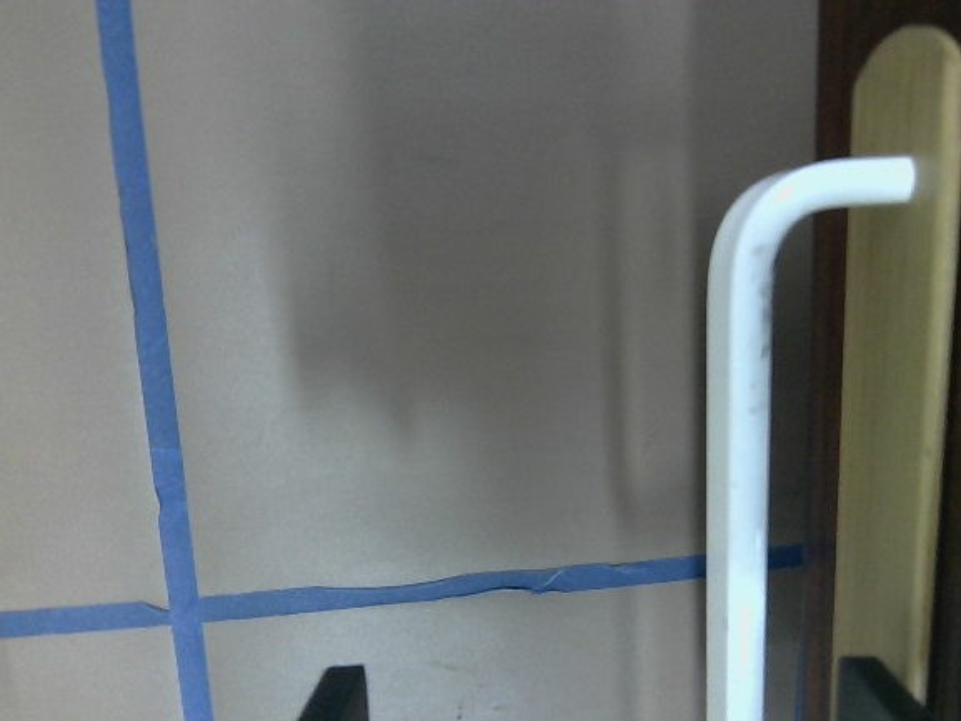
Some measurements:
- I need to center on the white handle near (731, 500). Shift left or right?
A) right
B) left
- A) right
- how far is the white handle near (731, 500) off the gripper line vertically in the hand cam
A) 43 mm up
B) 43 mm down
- A) 43 mm up
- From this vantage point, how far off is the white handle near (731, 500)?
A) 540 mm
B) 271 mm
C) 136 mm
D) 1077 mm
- C) 136 mm
